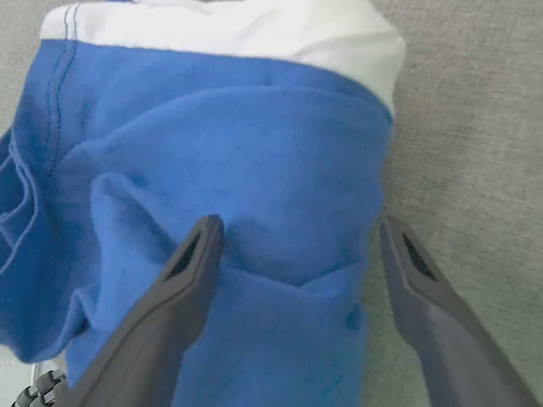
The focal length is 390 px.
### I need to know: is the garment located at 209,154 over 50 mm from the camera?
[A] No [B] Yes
[B]

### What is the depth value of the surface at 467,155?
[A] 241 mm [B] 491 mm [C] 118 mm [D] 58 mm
[C]

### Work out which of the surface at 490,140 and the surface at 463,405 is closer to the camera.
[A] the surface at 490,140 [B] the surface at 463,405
[B]

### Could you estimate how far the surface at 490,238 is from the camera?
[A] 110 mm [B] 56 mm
[A]

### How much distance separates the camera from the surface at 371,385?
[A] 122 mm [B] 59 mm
[A]

